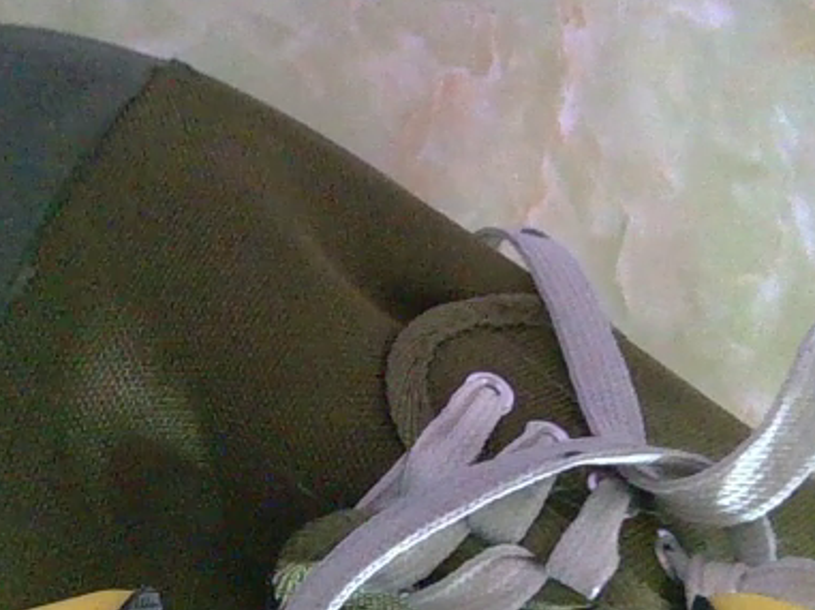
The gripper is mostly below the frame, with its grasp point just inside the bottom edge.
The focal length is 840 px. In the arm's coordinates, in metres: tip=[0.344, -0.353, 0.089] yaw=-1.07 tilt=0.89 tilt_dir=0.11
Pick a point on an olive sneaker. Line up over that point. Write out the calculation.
Olive sneaker: at (137, 362)
Where the gripper would land: (375, 578)
Gap right in the image: about -0.029 m
Gap up in the image: about 0.030 m
Image right, in the arm's axes = (cos(yaw), sin(yaw)) = (cos(-1.07), sin(-1.07)) = (0.480, -0.877)
Image up, in the arm's axes = (-sin(yaw), cos(yaw)) = (0.877, 0.480)
Move = gap right * image right + gap up * image up = -0.029 * (0.480, -0.877) + 0.030 * (0.877, 0.480) = (0.012, 0.040) m
New position = tip + move = (0.344, -0.353) + (0.012, 0.040) = (0.356, -0.313) m
Distance to move = sqrt(0.012^2 + 0.040^2) = 0.042 m
Already lined up (within 0.02 m)? 0.042 >= 0.02, so no
